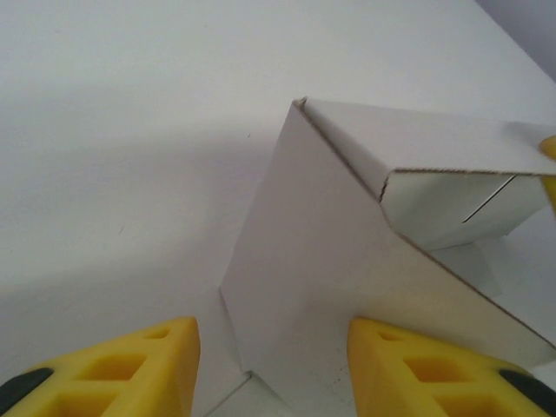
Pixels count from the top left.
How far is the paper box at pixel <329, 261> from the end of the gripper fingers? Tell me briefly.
Estimated at 2.5 cm.
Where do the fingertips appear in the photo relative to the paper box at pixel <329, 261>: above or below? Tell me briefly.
In the photo, the fingertips are below the paper box at pixel <329, 261>.
